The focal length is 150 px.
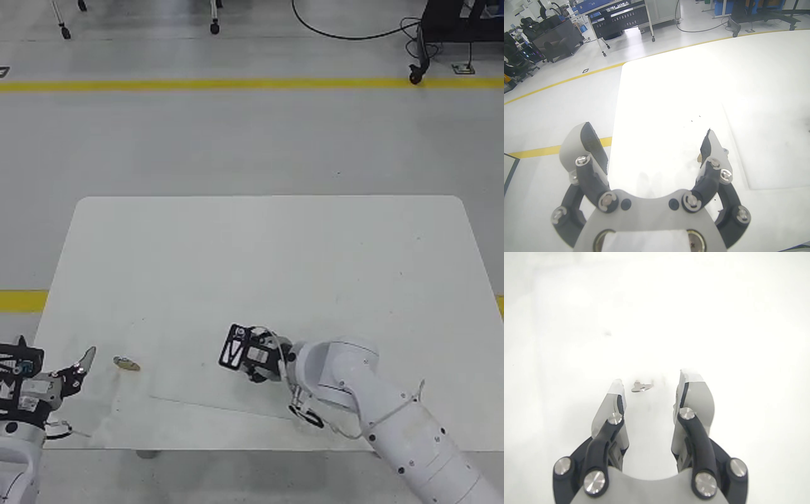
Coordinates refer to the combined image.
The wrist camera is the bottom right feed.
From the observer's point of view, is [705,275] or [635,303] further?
[705,275]

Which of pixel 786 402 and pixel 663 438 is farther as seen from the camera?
pixel 786 402

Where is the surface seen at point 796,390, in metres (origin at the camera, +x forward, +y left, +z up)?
(0.205, -0.188, -0.017)

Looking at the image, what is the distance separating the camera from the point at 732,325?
205 millimetres

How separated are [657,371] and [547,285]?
0.561 feet

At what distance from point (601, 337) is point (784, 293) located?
0.283 m

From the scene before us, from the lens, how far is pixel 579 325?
16.8cm

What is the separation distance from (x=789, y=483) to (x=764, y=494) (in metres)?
0.039

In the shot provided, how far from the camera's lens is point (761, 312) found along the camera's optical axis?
219 millimetres

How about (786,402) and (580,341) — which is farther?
(786,402)

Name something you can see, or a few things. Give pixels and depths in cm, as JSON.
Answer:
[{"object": "key", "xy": [642, 386], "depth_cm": 16.7}]

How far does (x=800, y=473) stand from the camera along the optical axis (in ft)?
0.608

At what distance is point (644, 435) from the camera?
159 millimetres

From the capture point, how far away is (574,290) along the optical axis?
176 mm

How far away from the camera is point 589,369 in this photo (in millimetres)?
161

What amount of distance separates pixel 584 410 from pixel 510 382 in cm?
8.6

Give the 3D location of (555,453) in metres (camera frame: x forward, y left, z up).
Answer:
(0.140, 0.100, -0.077)

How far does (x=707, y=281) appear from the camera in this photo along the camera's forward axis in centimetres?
21.1
